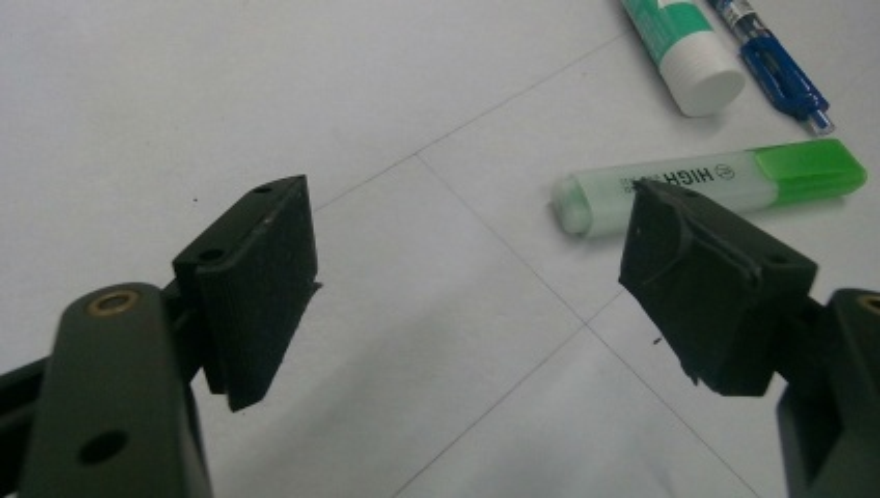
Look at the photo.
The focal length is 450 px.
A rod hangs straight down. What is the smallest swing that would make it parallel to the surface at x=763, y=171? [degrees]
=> Approximately 86 degrees.
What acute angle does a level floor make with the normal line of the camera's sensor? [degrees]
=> Approximately 60 degrees.
